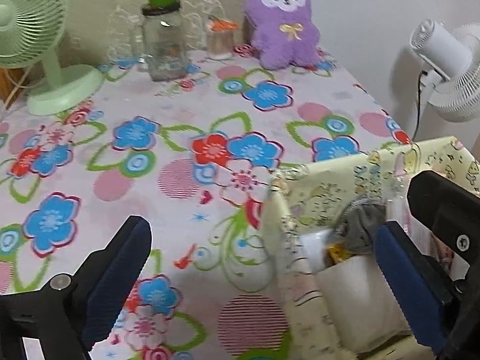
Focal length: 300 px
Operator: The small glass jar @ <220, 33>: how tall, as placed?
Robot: 7.9cm
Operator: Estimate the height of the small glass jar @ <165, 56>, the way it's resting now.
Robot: 12.5cm
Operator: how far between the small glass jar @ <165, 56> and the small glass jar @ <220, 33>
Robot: 11.9cm
